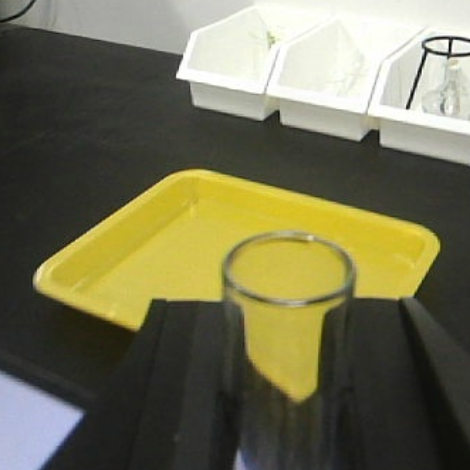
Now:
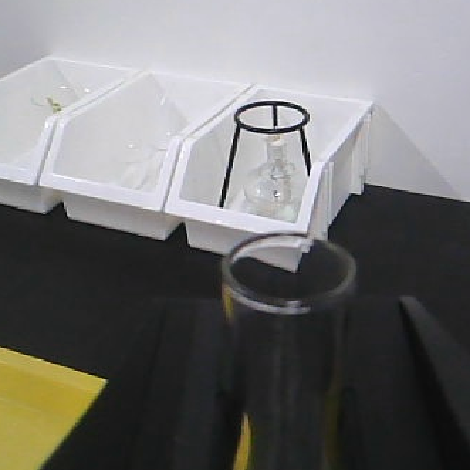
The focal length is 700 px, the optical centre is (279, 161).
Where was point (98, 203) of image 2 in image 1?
[310, 110]
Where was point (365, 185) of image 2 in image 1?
out of view
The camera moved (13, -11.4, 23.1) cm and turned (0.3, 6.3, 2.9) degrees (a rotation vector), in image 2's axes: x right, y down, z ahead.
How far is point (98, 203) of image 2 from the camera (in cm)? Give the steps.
In image 1: (310, 110)
Lens distortion: small
With the camera's turn undone = (310, 110) rotated by (-0.3, -6.3, -2.9) degrees = (230, 114)
Shift in x = 230 - 98 = 132 px
Pixels from centre = 230 - 279 = -49 px
Depth = (focal length * move right - pixels from centre * move ahead) / shift = (700 * 13 - (-49) * 23.1) / 132 = (9100 - (-1131.9)) / 132 = 10231.9 / 132 = 77.5 cm
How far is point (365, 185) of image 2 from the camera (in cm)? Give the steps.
In image 1: out of view, so can't triangulate
Estimated depth ~ 88.2 cm
